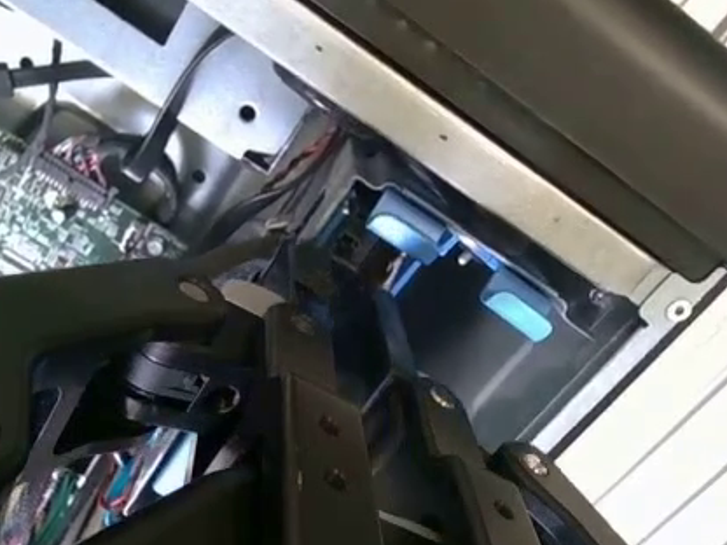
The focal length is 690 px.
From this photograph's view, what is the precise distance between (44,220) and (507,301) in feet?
0.704

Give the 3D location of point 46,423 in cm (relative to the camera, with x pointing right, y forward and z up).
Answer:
(-4.0, 8.3, -1.9)

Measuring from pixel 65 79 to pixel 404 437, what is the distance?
0.677ft

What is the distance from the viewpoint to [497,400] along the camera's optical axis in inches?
7.65

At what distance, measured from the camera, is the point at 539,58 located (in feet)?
0.422

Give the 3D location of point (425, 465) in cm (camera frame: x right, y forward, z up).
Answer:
(0.9, 10.2, -2.9)

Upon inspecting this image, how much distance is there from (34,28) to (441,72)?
0.700ft

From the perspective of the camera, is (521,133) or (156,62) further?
(156,62)

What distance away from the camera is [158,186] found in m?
0.290

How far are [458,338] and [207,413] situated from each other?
0.137 metres

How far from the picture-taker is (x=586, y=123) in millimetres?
132

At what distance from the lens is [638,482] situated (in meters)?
0.367

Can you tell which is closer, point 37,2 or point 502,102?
point 502,102

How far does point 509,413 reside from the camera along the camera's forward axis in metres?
0.183

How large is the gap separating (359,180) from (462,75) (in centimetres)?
3.3

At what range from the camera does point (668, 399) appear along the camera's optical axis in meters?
0.350

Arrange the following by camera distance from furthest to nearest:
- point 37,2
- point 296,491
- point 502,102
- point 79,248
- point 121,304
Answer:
point 79,248
point 37,2
point 502,102
point 121,304
point 296,491

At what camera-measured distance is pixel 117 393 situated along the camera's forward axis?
9.7cm

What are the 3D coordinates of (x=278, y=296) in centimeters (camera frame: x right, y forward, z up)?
(-1.6, 13.1, -0.5)

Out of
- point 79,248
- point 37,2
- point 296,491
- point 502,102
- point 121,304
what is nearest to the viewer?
point 296,491

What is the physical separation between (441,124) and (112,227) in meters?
0.198

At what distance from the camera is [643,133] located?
5.26 inches
